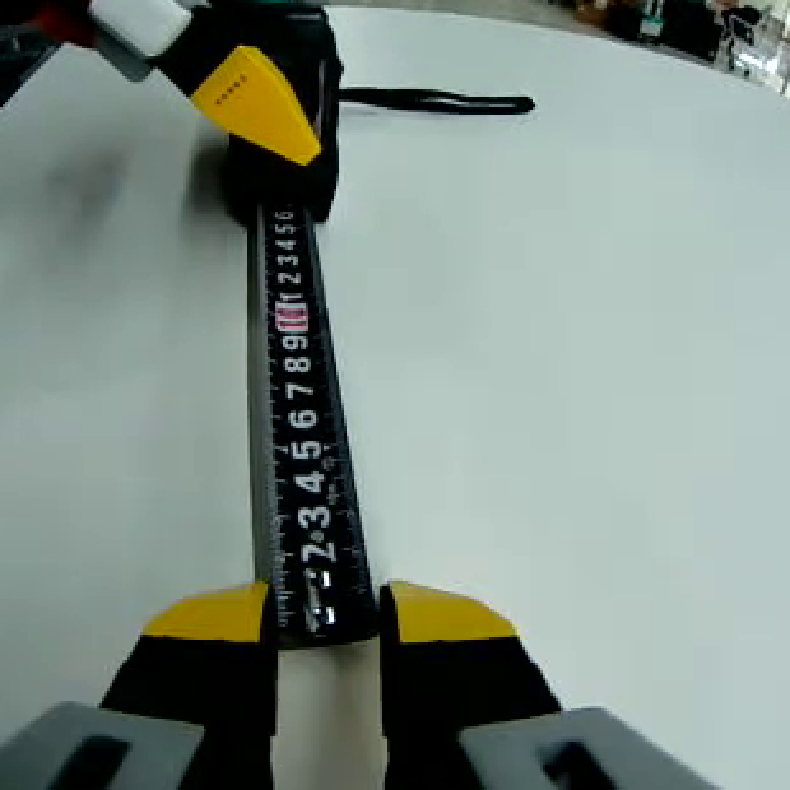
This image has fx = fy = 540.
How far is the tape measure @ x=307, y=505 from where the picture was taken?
about 0.128 meters
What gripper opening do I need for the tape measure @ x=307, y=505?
about 0.025 meters
